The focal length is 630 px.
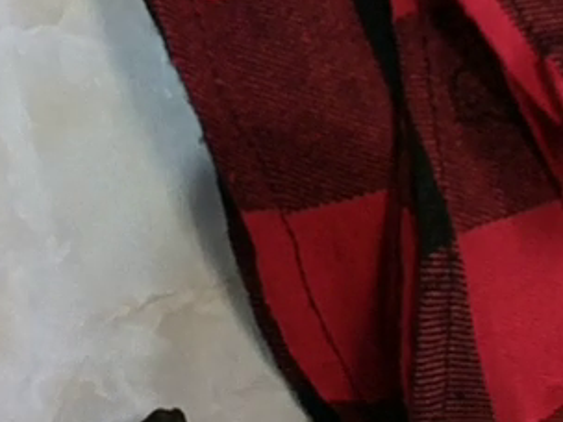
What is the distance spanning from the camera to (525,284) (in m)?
0.105

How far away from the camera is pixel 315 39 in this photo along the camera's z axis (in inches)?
4.14

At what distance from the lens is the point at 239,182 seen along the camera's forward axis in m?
0.100

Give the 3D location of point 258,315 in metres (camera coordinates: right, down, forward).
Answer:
(-0.004, 0.019, 0.113)

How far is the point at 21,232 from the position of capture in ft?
0.382

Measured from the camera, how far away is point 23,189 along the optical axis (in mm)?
116

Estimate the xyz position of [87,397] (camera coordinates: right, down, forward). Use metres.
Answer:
(-0.039, 0.038, 0.120)

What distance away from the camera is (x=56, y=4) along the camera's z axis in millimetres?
112

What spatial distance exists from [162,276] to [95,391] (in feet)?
0.093

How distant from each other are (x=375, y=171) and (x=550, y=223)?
3.3cm

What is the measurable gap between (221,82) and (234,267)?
35 millimetres

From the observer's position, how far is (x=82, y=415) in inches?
4.74

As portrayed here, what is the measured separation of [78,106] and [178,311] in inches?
1.67

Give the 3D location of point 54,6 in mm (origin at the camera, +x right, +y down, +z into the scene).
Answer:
(-45, -37, 112)

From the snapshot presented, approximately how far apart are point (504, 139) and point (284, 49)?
4.2cm

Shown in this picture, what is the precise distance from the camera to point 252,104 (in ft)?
0.341

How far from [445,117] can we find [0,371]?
0.330ft

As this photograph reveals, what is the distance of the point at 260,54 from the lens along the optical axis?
104 mm
